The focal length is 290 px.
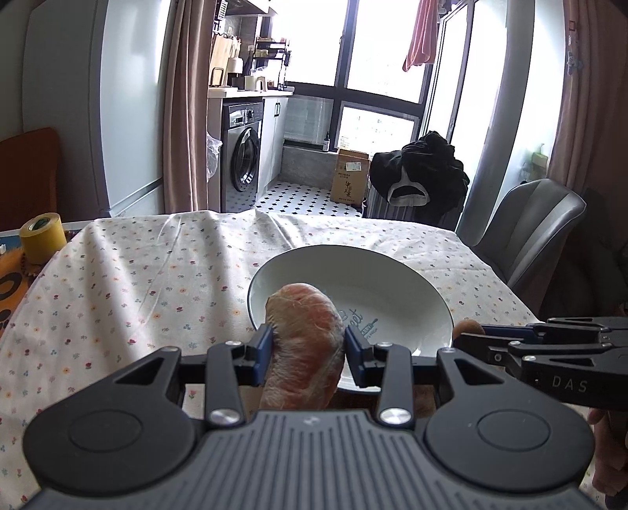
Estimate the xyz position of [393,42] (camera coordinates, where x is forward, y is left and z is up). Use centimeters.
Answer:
(203.2, -77.4, 201.5)

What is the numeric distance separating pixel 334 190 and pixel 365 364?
98.92 inches

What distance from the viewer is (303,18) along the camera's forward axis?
209.4 cm

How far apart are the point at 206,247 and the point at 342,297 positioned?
0.200m

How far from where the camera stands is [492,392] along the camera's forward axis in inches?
2.36

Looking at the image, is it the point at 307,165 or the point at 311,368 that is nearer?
the point at 311,368

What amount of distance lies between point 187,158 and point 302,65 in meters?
2.030

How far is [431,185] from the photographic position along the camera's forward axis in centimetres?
113.0

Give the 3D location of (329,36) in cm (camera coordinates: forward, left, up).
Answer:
(217.0, -19.1, 214.9)

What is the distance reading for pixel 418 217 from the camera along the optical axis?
1.230 metres

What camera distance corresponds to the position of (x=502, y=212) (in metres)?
1.072

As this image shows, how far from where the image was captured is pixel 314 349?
0.120 meters

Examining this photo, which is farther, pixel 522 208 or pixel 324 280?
pixel 522 208

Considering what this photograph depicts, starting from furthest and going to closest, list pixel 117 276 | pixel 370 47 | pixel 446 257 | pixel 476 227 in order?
pixel 370 47 → pixel 476 227 → pixel 446 257 → pixel 117 276

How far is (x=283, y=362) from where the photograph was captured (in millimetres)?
118

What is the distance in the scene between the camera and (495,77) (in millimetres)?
1032

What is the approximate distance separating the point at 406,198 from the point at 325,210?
48.03 inches

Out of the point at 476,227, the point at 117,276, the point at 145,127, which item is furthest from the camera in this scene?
the point at 476,227

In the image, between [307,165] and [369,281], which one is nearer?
[369,281]

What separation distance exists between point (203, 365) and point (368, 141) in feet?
9.591

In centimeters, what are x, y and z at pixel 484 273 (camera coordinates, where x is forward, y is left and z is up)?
(43.9, -30.3, -2.0)

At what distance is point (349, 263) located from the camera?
0.356 m

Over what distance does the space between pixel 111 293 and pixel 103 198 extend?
27.80 inches
